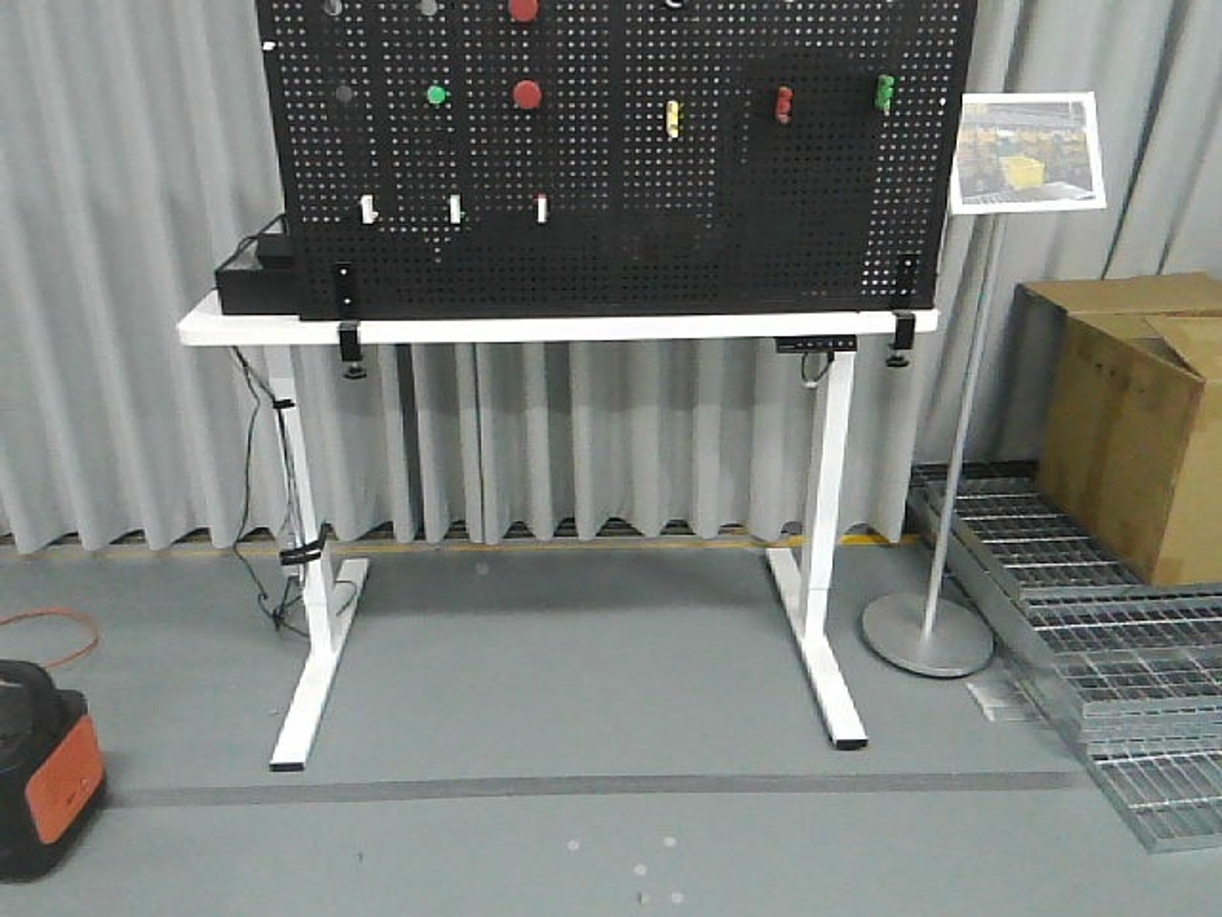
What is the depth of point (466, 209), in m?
1.357
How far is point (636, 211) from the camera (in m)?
1.407
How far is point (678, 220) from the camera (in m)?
1.406
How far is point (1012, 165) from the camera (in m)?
1.632
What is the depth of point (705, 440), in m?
2.284
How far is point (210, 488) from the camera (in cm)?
243.2
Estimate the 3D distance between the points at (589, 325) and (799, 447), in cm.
105.3
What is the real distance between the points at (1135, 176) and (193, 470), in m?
2.407
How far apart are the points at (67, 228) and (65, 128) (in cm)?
23.5
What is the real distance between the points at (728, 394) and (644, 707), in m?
0.789
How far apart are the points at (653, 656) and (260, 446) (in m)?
1.107
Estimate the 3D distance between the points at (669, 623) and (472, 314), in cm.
95.5
